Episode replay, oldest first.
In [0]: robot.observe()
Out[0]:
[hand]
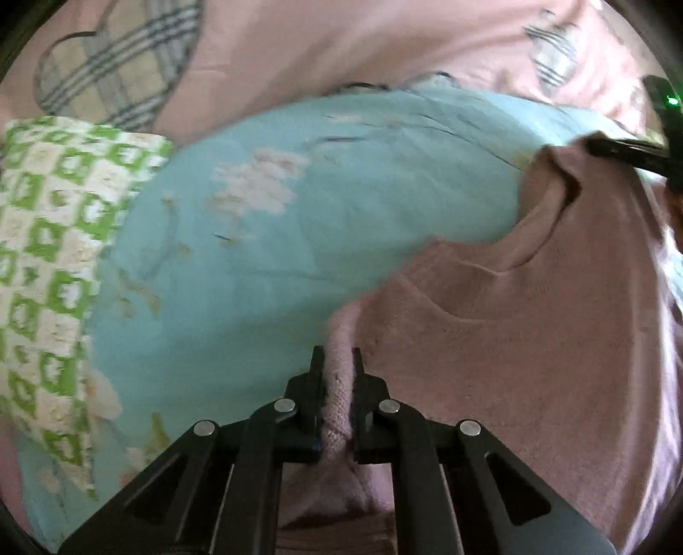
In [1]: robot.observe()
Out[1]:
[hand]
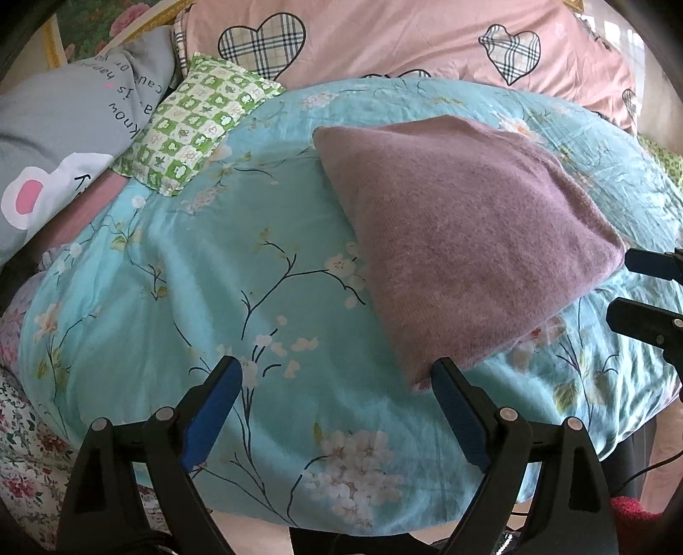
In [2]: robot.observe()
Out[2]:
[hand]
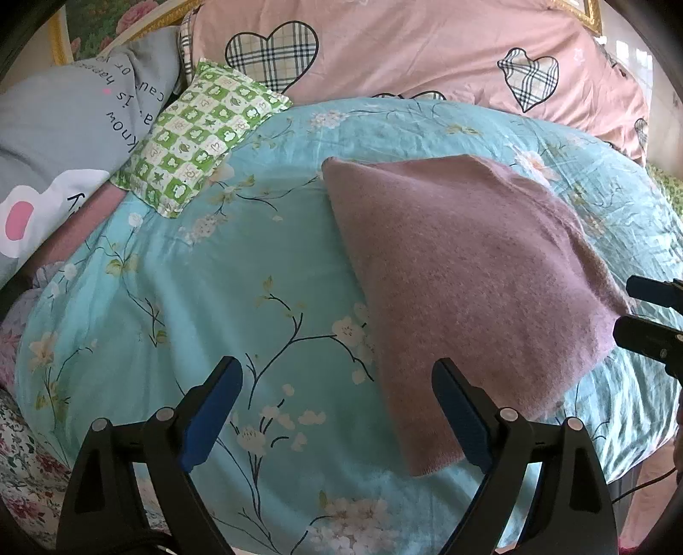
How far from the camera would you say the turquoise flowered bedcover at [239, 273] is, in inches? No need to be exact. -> 10 inches
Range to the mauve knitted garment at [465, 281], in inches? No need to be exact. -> 6 inches
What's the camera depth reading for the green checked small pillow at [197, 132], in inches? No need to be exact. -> 15 inches
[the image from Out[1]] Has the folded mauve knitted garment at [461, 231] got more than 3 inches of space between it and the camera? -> yes
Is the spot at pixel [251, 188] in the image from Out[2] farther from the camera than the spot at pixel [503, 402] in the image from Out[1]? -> yes
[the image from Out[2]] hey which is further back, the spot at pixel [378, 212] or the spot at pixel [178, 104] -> the spot at pixel [178, 104]
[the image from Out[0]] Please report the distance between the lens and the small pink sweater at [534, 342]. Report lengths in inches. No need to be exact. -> 6 inches
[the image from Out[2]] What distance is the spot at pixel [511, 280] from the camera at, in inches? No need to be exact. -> 6 inches
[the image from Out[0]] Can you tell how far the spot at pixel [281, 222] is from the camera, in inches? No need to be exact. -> 7 inches
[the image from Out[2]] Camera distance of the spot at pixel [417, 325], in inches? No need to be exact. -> 6 inches
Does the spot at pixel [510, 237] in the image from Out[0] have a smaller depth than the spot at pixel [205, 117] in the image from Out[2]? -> yes
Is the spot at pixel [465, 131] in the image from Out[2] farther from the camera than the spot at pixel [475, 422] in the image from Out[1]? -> yes
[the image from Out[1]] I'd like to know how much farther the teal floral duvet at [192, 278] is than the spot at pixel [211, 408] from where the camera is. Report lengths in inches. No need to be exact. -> 6 inches
